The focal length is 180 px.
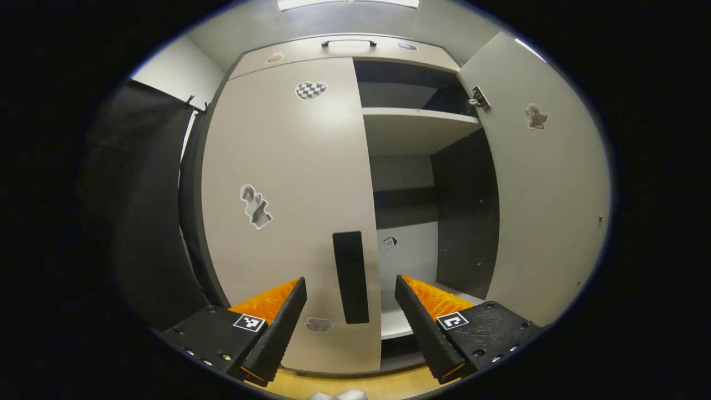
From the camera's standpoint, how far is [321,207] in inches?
8.59

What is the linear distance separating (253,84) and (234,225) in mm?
275

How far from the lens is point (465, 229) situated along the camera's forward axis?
35.5cm

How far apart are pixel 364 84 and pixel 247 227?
0.409 m

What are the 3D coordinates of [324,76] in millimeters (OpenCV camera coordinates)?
(-47, -241, 224)

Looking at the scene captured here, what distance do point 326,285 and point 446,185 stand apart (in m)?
0.400

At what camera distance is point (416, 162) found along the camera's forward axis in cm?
50.6

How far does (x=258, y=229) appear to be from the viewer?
20.9cm

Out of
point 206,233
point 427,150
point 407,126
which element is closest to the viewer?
point 206,233

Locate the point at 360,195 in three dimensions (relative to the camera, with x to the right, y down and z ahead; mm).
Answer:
(9, -10, 223)

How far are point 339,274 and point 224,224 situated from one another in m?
0.177

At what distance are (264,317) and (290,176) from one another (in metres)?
0.184

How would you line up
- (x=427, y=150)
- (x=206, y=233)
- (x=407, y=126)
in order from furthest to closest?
(x=427, y=150) > (x=407, y=126) > (x=206, y=233)

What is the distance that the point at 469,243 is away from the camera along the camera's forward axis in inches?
13.28

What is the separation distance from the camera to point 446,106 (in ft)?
1.072

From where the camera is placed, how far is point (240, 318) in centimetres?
6.1

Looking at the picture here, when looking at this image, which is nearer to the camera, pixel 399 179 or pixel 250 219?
pixel 250 219

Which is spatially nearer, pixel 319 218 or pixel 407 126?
pixel 319 218

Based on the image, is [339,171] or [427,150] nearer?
[339,171]

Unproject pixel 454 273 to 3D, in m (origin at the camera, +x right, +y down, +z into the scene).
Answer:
(0.276, 0.216, 0.390)

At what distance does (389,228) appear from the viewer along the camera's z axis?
513 mm

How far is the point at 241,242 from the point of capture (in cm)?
20.5

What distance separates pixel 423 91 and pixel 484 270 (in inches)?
19.90
